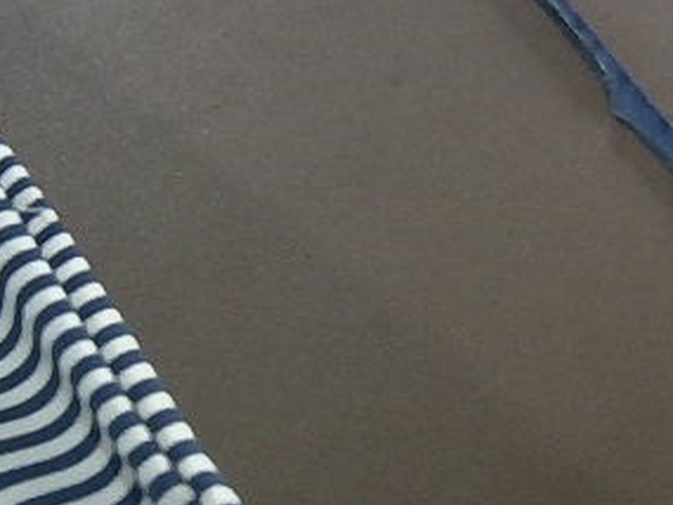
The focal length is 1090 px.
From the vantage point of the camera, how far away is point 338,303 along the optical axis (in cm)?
24.1

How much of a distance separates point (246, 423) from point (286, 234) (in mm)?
44

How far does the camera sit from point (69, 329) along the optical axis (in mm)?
202

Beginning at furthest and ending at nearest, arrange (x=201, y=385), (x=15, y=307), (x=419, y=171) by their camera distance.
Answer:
(x=419, y=171)
(x=201, y=385)
(x=15, y=307)

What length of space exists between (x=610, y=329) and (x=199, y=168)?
0.325ft

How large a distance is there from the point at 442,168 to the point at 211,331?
0.07 m

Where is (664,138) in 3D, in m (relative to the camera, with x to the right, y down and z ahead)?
(0.077, -0.027, 0.260)

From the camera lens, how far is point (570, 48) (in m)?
0.27

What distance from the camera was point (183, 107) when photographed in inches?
10.06

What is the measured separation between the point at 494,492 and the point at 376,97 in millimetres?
95

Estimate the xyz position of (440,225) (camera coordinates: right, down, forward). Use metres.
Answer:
(0.024, -0.006, 0.249)

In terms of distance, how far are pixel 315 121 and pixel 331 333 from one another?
0.170 feet

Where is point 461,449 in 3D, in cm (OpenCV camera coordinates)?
(2.7, 4.2, 23.0)

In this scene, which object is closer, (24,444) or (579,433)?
(24,444)

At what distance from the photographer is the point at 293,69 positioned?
26.1 cm

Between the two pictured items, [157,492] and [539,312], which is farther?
[539,312]

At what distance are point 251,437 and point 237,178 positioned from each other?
2.37 inches

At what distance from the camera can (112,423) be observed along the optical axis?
7.55 inches

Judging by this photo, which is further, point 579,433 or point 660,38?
point 660,38

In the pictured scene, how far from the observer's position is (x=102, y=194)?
9.70 inches

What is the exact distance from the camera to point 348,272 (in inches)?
9.58

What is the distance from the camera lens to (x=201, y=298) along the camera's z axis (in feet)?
0.78

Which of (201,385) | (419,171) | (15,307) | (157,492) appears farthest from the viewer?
(419,171)
